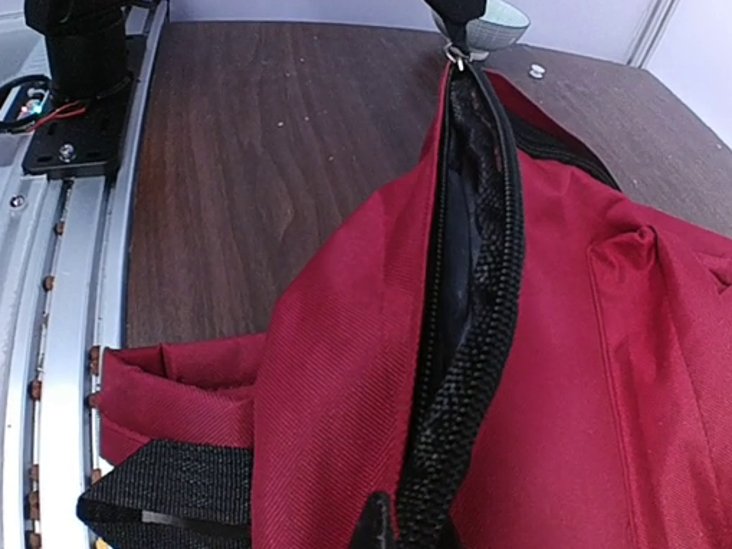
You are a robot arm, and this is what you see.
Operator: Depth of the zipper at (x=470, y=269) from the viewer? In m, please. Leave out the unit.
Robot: 0.103
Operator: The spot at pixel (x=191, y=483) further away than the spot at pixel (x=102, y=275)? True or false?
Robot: false
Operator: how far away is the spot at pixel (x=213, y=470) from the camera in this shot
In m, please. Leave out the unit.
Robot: 0.135
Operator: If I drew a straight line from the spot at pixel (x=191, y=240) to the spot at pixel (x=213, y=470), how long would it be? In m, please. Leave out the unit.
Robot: 0.157
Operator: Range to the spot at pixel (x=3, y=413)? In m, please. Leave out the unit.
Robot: 0.175
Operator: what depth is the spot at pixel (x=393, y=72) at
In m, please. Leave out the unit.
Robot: 0.433
